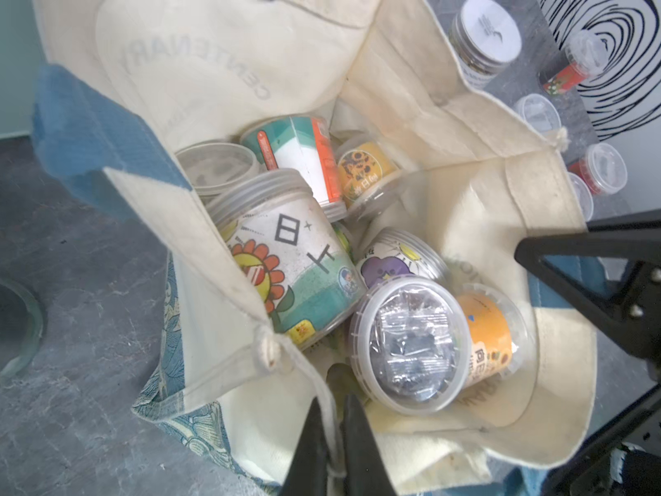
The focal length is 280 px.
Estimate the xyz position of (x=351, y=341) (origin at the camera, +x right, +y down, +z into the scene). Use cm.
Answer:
(1.1, 4.7, 14.9)

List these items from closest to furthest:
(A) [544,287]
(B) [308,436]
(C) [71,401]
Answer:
1. (B) [308,436]
2. (A) [544,287]
3. (C) [71,401]

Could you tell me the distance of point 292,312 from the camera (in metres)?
0.143

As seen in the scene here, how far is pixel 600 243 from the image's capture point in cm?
15.1

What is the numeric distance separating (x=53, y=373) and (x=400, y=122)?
339 mm

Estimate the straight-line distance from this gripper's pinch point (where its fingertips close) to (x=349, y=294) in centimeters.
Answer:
6.6

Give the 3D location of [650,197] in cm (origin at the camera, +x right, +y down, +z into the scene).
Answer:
(56.4, -8.3, 48.3)

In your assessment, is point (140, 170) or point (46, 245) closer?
point (140, 170)

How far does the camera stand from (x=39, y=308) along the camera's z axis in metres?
0.235

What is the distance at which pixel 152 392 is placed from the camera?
0.783ft

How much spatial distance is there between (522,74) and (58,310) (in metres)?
0.693

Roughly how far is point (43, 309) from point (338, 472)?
299 mm

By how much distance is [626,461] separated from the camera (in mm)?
339

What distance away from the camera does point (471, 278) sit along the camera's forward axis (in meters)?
0.217

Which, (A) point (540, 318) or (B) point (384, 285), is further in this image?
(A) point (540, 318)

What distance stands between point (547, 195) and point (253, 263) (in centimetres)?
17.6

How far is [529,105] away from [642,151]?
1.019 feet

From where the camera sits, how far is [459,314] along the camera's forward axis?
16.0 cm

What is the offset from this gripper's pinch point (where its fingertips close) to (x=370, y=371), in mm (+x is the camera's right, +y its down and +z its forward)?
(20, 9, 48)

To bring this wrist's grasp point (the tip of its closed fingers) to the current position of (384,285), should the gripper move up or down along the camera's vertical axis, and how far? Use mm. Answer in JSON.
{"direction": "up", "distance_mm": 32}

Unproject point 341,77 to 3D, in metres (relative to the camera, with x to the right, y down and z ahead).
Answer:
(0.008, -0.118, 0.207)

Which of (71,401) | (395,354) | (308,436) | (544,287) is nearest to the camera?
(308,436)

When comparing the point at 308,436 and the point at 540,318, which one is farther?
the point at 540,318

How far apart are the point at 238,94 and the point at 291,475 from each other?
18.7 cm

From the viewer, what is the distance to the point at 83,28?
0.101m

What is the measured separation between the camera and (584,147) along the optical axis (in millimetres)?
475

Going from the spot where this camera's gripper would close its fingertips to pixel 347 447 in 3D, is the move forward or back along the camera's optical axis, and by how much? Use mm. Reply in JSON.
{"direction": "back", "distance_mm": 24}
